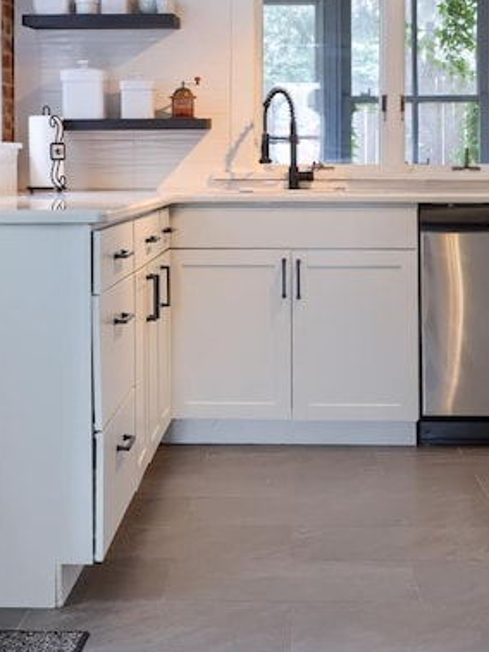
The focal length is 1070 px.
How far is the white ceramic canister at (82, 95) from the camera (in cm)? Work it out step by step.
Edge pixels: (81, 61), (81, 120)
Real size ≈ 25.8 cm
Size in pixels = 120 - 61 = 59 px
Distance = focal length · real size / size in pixels = 1070 · 25.8 / 59 = 467.9 cm
